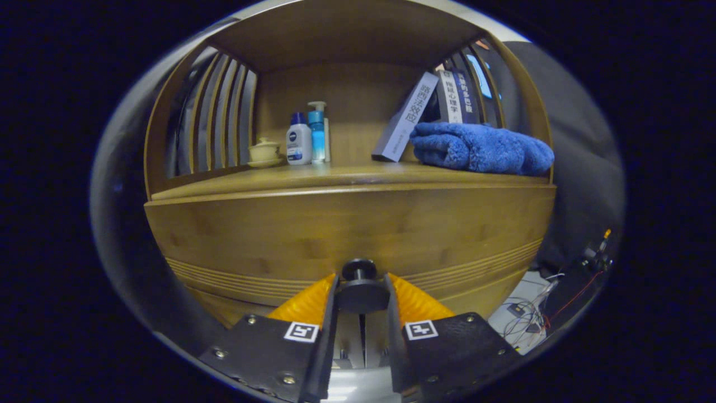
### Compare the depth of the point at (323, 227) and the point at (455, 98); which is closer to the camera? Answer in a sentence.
For the point at (323, 227) versus the point at (455, 98), closer to the camera is the point at (323, 227).

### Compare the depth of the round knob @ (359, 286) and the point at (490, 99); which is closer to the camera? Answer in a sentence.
For the round knob @ (359, 286) versus the point at (490, 99), closer to the camera is the round knob @ (359, 286).

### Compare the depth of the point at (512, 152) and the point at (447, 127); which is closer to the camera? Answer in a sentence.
For the point at (512, 152) versus the point at (447, 127), closer to the camera is the point at (512, 152).

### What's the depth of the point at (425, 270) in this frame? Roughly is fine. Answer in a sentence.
Relative to the camera, the point at (425, 270) sits at a depth of 15 centimetres.

